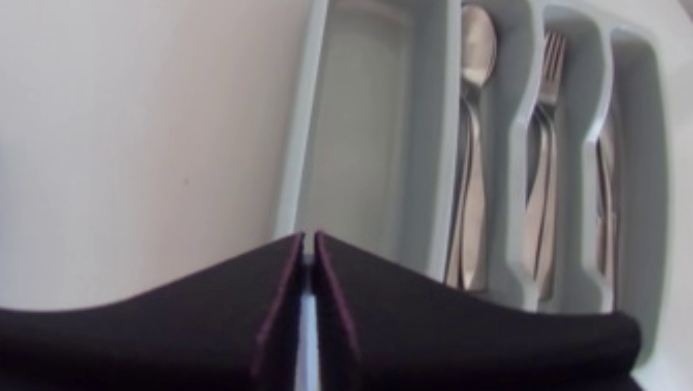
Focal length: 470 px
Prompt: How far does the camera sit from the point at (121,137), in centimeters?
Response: Estimated at 27.1 cm.

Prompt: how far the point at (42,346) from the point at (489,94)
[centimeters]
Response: 32.7 cm

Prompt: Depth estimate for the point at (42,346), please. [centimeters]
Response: That's 3.8 cm.

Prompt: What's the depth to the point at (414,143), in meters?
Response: It's 0.295 m away.

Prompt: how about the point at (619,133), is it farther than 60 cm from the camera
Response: no

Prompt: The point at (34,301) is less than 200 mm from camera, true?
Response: no

